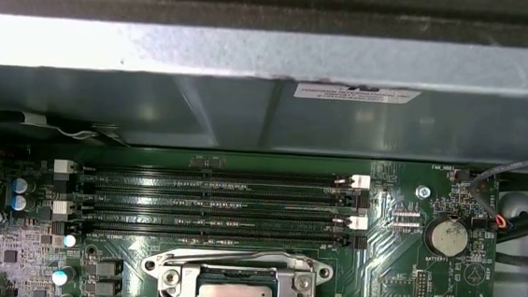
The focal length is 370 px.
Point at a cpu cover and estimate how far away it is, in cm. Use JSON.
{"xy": [236, 276], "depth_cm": 19.7}
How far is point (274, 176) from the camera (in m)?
0.20
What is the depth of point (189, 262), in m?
0.20
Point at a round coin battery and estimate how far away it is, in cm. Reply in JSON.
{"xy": [448, 235], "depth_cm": 19.8}
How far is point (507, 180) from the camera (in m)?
0.22
